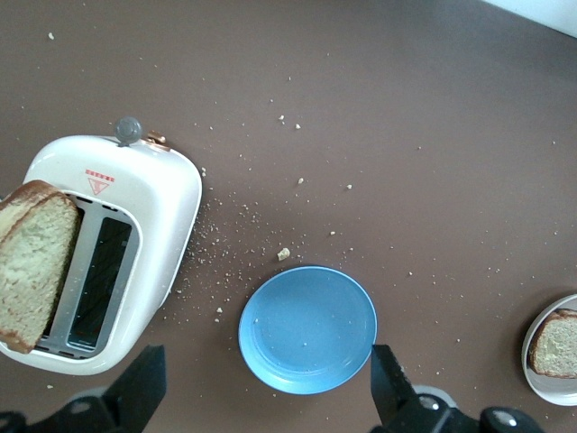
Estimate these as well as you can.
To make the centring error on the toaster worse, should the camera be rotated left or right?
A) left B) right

B)

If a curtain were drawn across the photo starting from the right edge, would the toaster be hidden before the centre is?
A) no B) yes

A)

